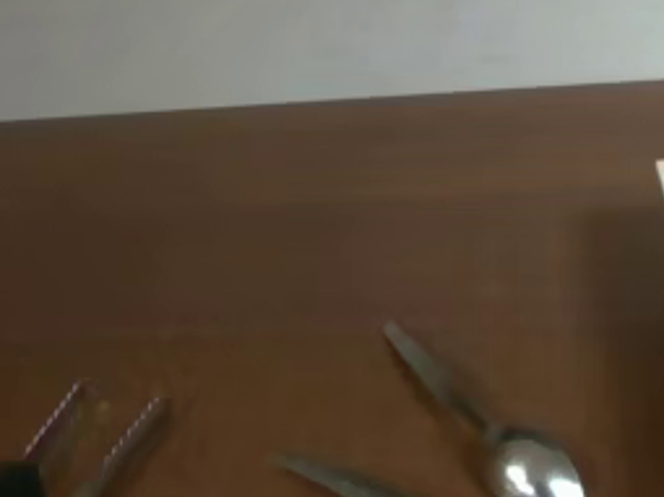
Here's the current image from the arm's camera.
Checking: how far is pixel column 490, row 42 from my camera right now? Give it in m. 0.586
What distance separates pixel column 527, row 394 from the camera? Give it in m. 0.341
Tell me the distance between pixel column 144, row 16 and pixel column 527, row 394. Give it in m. 0.426
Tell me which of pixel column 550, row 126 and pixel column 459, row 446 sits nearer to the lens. pixel column 459, row 446
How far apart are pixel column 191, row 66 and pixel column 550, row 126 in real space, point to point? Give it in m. 0.273
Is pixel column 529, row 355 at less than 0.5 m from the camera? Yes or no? yes
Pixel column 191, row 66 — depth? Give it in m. 0.644
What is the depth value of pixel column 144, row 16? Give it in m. 0.630
